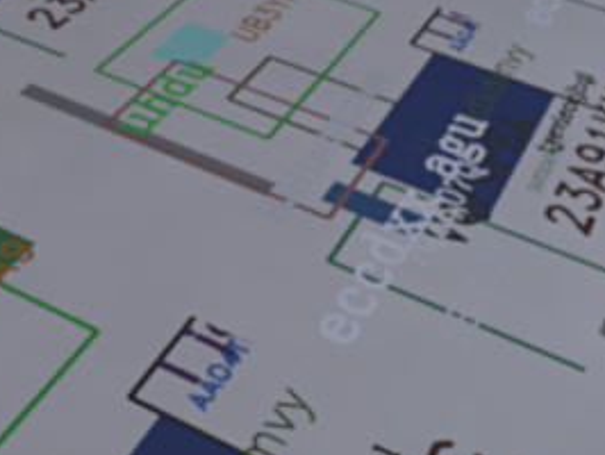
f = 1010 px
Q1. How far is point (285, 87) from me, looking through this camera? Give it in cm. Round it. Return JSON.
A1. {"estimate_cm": 32}

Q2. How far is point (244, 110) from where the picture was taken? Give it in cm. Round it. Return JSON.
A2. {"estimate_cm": 31}

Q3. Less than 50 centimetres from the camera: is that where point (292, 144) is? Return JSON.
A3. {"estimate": true}

